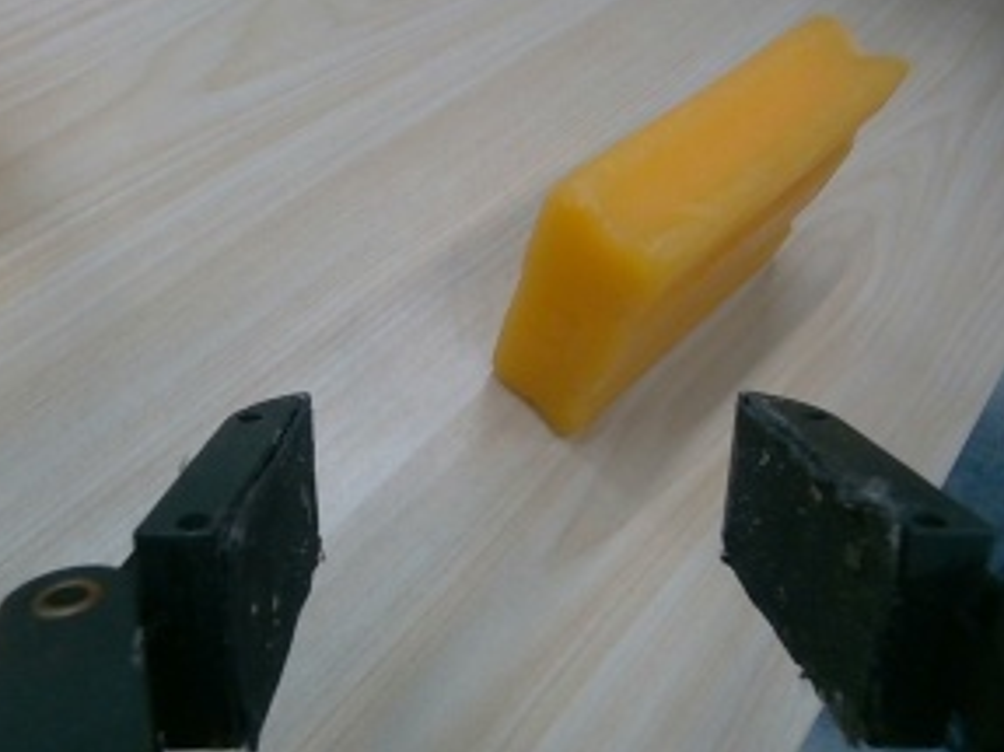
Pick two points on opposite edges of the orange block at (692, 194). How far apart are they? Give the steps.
Actual span ≈ 12.8 cm
Edges: (496, 374), (855, 46)
Apparent span = √((855 − 496)² + (374 − 46)²) = 486 px
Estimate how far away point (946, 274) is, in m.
0.271
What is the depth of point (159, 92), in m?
0.249
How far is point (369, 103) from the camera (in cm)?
26.4
